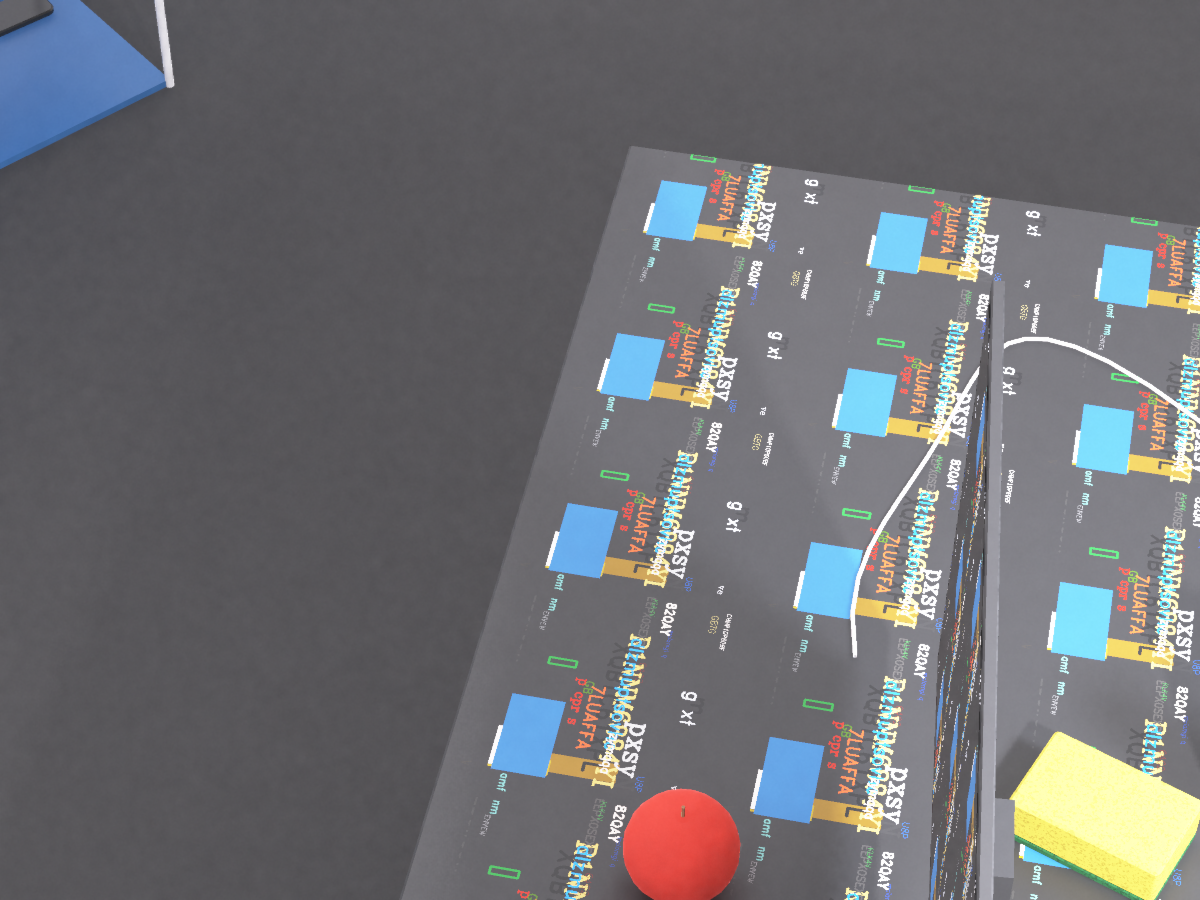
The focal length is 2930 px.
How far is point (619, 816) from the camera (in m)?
2.034
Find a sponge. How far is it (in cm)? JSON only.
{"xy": [1104, 818], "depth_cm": 198.6}
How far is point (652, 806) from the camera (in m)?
1.957
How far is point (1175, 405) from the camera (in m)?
2.303
